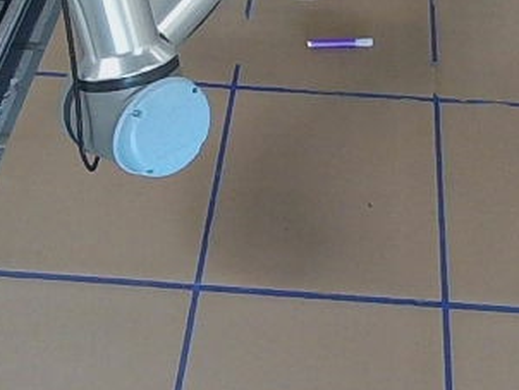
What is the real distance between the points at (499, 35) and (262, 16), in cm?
50.5
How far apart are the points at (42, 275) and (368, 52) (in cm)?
73.1
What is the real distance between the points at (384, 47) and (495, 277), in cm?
51.5
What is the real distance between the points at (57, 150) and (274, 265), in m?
0.46
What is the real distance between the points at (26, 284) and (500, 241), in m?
0.79
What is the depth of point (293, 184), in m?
1.13
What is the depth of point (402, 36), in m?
1.33
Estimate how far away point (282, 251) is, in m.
1.06
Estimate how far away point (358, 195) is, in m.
1.12
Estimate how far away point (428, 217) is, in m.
1.09
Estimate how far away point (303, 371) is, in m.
0.95
